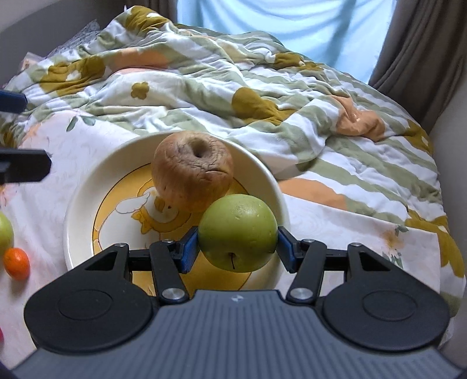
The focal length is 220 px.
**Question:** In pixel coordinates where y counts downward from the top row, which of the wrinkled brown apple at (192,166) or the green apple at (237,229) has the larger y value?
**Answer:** the green apple

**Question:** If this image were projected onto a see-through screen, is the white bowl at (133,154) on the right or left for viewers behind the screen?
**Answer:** right

